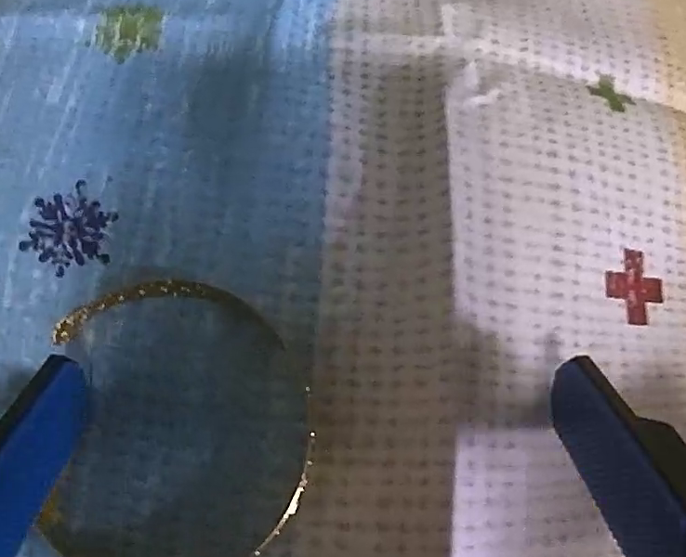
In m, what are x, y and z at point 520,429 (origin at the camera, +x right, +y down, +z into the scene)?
(0.038, 0.033, 0.117)

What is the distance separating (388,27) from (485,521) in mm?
128

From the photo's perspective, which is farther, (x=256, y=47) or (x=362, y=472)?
(x=256, y=47)

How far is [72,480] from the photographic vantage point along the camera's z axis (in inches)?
4.12

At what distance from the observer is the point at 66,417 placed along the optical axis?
3.89 inches

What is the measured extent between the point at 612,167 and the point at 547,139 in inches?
0.82

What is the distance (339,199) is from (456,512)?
0.243 feet

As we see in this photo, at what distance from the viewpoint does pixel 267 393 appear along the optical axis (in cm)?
11.5

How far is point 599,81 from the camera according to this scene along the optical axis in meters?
0.152

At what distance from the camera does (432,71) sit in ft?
0.474

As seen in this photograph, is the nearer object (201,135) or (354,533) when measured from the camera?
(354,533)

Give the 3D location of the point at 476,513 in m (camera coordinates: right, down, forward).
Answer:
(0.027, 0.049, 0.109)

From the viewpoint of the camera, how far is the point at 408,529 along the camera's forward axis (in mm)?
107

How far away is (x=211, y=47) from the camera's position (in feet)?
0.458

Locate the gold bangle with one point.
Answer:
[184, 430]

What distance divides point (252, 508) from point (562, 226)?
9.7 centimetres

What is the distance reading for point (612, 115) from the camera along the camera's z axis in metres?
0.148

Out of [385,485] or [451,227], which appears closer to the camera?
[385,485]
